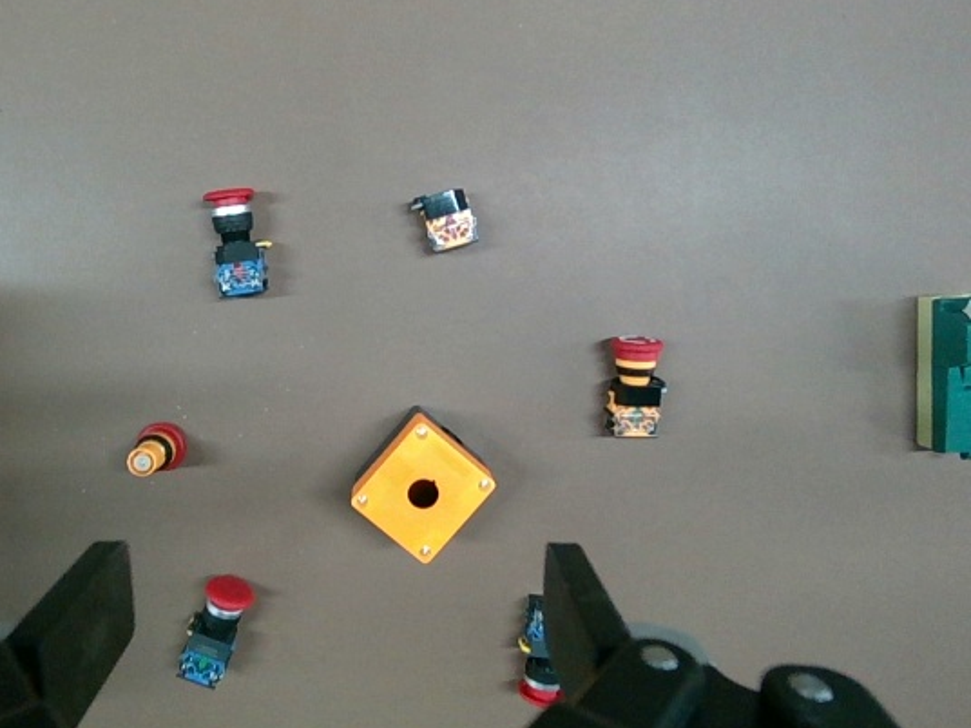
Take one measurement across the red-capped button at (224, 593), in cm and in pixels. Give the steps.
Real size ≈ 3.6 cm
Edges: (205, 593), (252, 593)
Size in the image = 252 - 205 = 47 px
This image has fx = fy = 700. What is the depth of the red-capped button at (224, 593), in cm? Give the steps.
Depth = focal length * real size / size in the image = 700 * 3.6 / 47 = 53.6 cm
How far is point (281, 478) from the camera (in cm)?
55.0
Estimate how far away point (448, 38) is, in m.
0.52
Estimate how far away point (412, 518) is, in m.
0.49
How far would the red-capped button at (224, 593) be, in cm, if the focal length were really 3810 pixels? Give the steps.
Depth = focal length * real size / size in the image = 3810 * 3.6 / 47 = 291.8 cm
